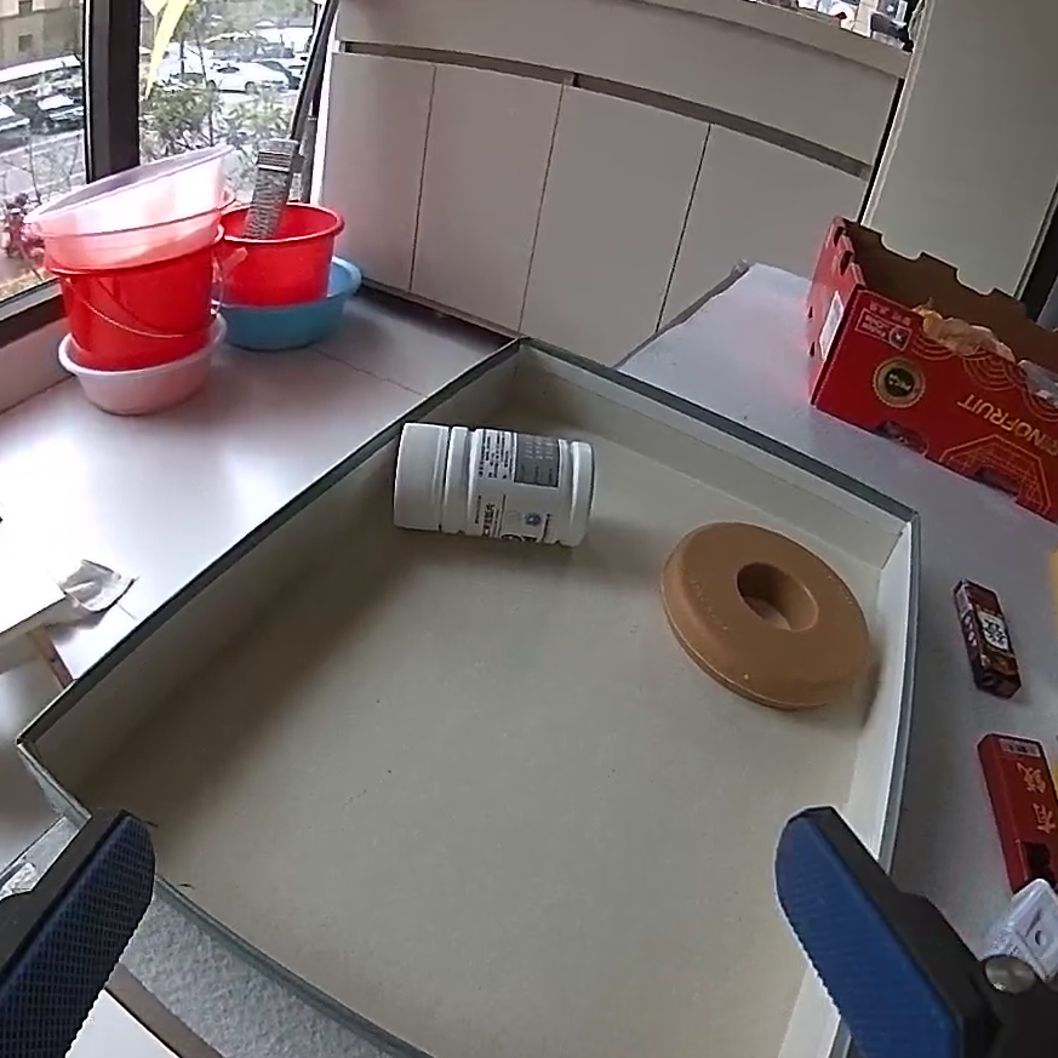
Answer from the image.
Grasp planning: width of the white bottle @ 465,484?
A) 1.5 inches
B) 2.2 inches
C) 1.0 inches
A)
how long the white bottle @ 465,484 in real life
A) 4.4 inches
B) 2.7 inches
B)
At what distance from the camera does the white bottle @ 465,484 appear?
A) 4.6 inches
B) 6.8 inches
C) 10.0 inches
C)
